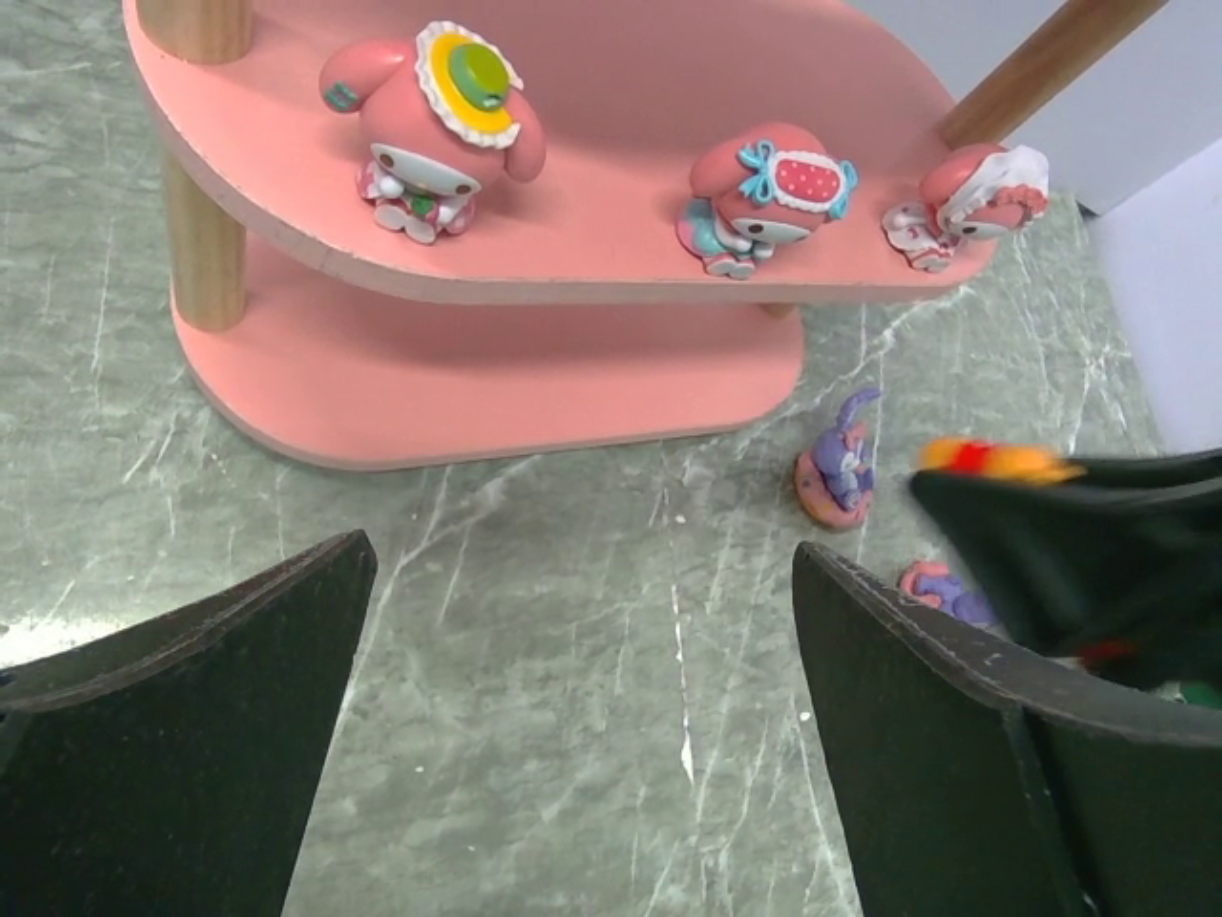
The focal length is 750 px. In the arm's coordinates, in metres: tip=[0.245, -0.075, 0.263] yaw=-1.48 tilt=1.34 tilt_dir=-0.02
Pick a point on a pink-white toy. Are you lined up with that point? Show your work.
Pink-white toy: pixel (986, 190)
Where the gripper would land if lowered straight down: (366, 700)
Offset right in the picture ≈ 0.172 m
Offset up in the picture ≈ 0.177 m
Picture right, in the arm's axes = (cos(yaw), sin(yaw)) = (cos(-1.48), sin(-1.48)) = (0.091, -0.996)
Picture up, in the arm's axes = (-sin(yaw), cos(yaw)) = (0.996, 0.091)
Move = offset right * picture right + offset up * picture up = 0.172 * (0.091, -0.996) + 0.177 * (0.996, 0.091) = (0.192, -0.155) m
New position = tip + move = (0.245, -0.075) + (0.192, -0.155) = (0.437, -0.230) m
Length of the move = sqrt(0.192^2 + (-0.155)^2) = 0.247 m
Lined up (within 0.02 m)? 0.247 >= 0.02, so no
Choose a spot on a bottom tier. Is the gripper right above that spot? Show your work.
Bottom tier: pixel (346, 377)
Where the gripper would land if lowered straight down: (366, 700)
Offset right in the picture ≈ -0.037 m
Offset up in the picture ≈ 0.152 m
Picture right, in the arm's axes = (cos(yaw), sin(yaw)) = (cos(-1.48), sin(-1.48)) = (0.091, -0.996)
Picture up, in the arm's axes = (-sin(yaw), cos(yaw)) = (0.996, 0.091)
Move = offset right * picture right + offset up * picture up = -0.037 * (0.091, -0.996) + 0.152 * (0.996, 0.091) = (0.148, 0.051) m
New position = tip + move = (0.245, -0.075) + (0.148, 0.051) = (0.393, -0.024) m
Length of the move = sqrt(0.148^2 + 0.051^2) = 0.157 m
Lined up (within 0.02 m)? 0.157 >= 0.02, so no
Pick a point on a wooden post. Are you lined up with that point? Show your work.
Wooden post: pixel (1083, 29)
Where the gripper would land if lowered straight down: (366, 700)
Offset right in the picture ≈ 0.225 m
Offset up in the picture ≈ 0.271 m
Picture right, in the arm's axes = (cos(yaw), sin(yaw)) = (cos(-1.48), sin(-1.48)) = (0.091, -0.996)
Picture up, in the arm's axes = (-sin(yaw), cos(yaw)) = (0.996, 0.091)
Move = offset right * picture right + offset up * picture up = 0.225 * (0.091, -0.996) + 0.271 * (0.996, 0.091) = (0.290, -0.199) m
New position = tip + move = (0.245, -0.075) + (0.290, -0.199) = (0.535, -0.274) m
Length of the move = sqrt(0.290^2 + (-0.199)^2) = 0.352 m
Lined up (within 0.02 m)? 0.352 >= 0.02, so no
